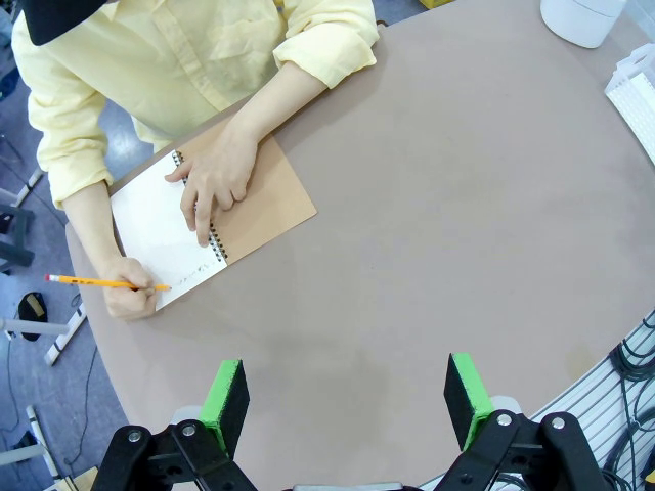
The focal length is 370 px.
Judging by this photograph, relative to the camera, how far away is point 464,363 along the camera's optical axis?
0.124 m

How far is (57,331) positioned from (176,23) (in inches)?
61.23

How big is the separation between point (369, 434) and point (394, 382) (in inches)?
2.89

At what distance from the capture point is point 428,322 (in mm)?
433

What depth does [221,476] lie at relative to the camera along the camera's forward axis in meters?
0.077

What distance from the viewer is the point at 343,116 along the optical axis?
1.640 ft

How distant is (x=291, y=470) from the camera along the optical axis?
41.9 centimetres

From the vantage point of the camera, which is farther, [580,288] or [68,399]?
[68,399]

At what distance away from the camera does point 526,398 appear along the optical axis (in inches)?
15.56

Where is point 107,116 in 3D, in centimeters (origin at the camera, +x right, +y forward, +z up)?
(-115.5, 164.6, 71.1)

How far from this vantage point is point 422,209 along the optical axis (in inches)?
18.11

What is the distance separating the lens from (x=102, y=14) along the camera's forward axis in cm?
34.4

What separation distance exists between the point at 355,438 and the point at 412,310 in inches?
6.89

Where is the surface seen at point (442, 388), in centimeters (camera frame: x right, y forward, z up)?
(14.3, 41.5, -16.9)

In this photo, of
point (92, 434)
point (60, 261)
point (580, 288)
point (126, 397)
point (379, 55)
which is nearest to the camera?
point (580, 288)

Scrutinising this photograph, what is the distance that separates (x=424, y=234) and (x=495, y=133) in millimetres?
185

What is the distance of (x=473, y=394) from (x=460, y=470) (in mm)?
37

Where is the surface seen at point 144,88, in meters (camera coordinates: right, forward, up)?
(-0.271, 0.474, 0.242)

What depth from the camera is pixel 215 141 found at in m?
0.472

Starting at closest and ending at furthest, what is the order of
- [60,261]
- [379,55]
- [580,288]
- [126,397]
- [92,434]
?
[580,288], [126,397], [379,55], [92,434], [60,261]

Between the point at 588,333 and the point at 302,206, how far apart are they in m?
0.426

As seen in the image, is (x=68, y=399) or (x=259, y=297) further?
(x=68, y=399)

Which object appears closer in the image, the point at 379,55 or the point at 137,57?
the point at 137,57
